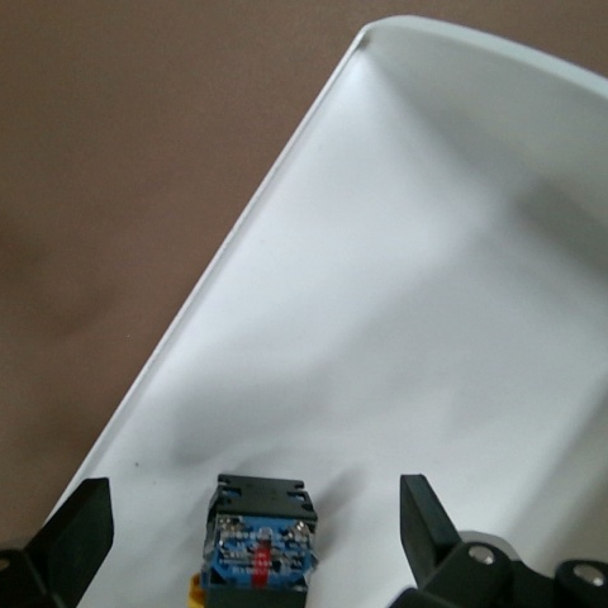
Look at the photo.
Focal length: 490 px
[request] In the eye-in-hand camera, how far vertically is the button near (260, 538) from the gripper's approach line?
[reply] Down by 1.2cm.
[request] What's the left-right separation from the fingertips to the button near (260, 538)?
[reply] Right by 0.2cm.
